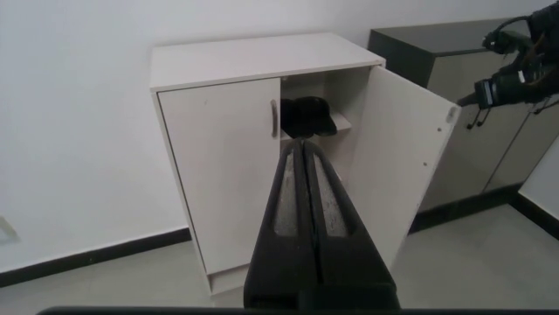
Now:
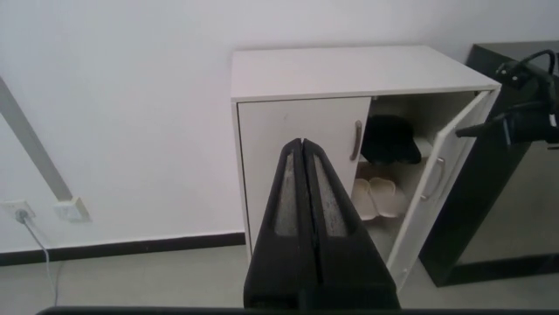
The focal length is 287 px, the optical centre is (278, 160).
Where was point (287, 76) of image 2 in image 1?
[204, 66]
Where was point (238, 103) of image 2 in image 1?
[158, 93]
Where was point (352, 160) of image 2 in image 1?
[274, 137]
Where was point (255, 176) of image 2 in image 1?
[186, 161]
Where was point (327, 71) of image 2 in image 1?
[241, 59]
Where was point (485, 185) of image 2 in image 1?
hidden
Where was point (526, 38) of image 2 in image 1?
[410, 23]
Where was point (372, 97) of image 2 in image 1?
[281, 77]
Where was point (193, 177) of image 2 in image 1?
[130, 177]
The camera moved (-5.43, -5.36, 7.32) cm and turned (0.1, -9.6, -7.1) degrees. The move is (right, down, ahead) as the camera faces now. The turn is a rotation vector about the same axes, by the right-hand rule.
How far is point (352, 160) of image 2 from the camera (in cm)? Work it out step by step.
Same point in image 1: (274, 137)
Lens distortion: small
With the camera's turn undone = (274, 137) rotated by (-0.1, 9.6, 7.1) degrees = (325, 140)
Disparity in x = 325 - 352 = -27 px
Pixels from centre = 325 - 278 = 47 px
Depth = (focal length × move right - pixels from centre × move ahead) / disparity = (287 × (-5.43) - 47 × 7.32) / (-27) = (-1558.41 - 344.04) / (-27) = -1902.45 / (-27) = 70.5 cm
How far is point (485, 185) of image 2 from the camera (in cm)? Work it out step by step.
Same point in image 1: hidden, so can't triangulate
Estimated depth ≈ 88.4 cm
